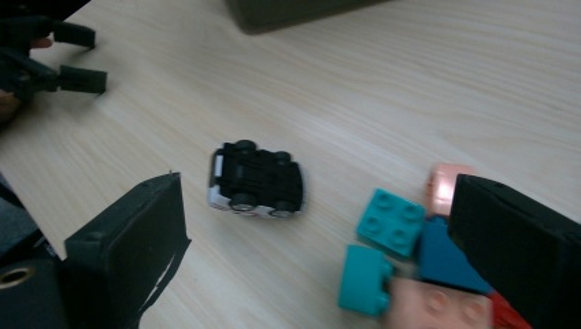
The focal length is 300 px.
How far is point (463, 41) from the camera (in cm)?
25.4
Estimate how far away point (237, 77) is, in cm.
28.9
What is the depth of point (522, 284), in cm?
6.7
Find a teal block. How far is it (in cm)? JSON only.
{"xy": [367, 270], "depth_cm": 15.3}
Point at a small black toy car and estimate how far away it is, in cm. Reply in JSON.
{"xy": [255, 176], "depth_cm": 19.2}
